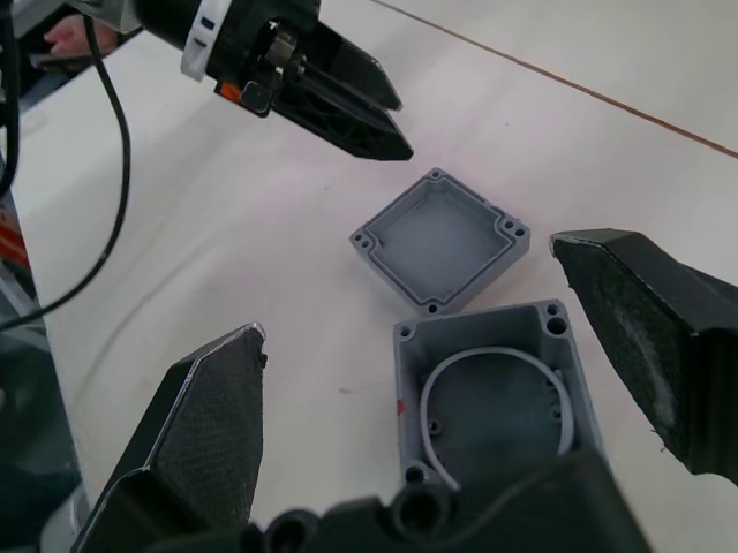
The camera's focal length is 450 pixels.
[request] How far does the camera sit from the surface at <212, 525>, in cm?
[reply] approximately 6.9 centimeters
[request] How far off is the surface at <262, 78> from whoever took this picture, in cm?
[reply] approximately 20.7 centimeters
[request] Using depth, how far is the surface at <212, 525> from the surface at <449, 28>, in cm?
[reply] approximately 41.7 centimeters
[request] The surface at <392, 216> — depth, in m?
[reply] approximately 0.258 meters
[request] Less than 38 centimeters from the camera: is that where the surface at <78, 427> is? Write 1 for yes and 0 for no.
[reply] 1
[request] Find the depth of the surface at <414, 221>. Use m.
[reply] approximately 0.257 meters
